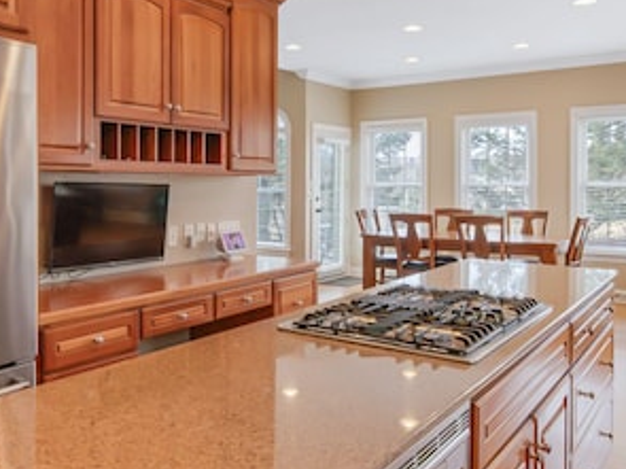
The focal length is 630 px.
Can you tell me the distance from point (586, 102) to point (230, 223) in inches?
194

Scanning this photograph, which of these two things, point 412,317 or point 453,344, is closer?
point 453,344

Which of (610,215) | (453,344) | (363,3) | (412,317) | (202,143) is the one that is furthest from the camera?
(610,215)

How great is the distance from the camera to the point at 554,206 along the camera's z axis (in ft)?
23.7

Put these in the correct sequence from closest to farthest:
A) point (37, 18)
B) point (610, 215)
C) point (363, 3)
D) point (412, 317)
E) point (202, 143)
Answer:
1. point (412, 317)
2. point (37, 18)
3. point (202, 143)
4. point (363, 3)
5. point (610, 215)

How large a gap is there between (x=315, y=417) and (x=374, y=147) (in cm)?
761

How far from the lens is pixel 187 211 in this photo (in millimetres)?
3619

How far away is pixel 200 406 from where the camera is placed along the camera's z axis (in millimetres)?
1232

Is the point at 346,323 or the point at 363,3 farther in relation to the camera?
the point at 363,3

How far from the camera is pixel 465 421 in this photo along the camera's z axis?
132 centimetres

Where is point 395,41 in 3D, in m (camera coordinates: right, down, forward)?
(0.81, -1.91, 6.17)

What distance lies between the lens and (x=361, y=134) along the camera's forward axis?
8604mm

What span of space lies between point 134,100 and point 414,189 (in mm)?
5719

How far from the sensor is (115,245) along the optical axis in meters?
3.08

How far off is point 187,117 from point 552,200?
524 cm

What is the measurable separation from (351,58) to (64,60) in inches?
188

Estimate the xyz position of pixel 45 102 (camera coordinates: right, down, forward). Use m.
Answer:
(-1.11, -0.54, 2.53)

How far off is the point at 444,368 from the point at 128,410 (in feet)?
2.31

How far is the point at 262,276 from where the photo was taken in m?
3.23

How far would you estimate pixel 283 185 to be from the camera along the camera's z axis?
298 inches

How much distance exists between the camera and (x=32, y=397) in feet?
4.21

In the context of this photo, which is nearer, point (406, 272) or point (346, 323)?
point (346, 323)

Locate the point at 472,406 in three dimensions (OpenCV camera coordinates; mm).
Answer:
(332, 360, 1340)
